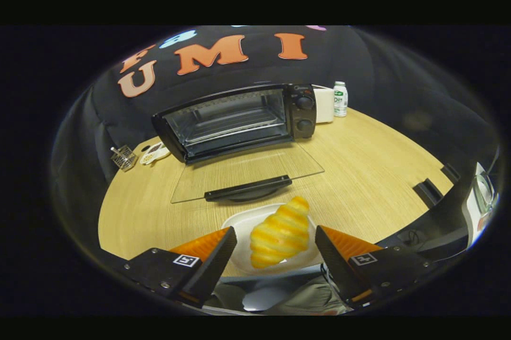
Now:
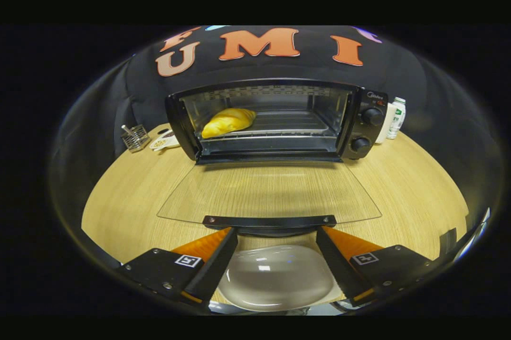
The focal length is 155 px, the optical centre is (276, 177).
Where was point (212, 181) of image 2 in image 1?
[201, 175]
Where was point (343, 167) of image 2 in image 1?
[297, 145]
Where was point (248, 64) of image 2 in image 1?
[204, 75]
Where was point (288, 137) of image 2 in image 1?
[250, 130]
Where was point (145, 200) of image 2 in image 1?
[152, 202]
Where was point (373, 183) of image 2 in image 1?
[325, 152]
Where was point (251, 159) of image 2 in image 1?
[227, 152]
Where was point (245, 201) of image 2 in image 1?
[229, 181]
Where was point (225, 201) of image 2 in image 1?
[215, 185]
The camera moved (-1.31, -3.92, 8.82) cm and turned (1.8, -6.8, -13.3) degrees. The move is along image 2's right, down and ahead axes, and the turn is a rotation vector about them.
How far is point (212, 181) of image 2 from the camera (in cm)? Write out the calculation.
In image 1: (201, 175)
Lens distortion: too large to triangulate
Estimated depth ≈ 26.1 cm
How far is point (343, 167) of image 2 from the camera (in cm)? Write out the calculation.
In image 1: (297, 145)
Lens distortion: too large to triangulate
Estimated depth ≈ 29.4 cm
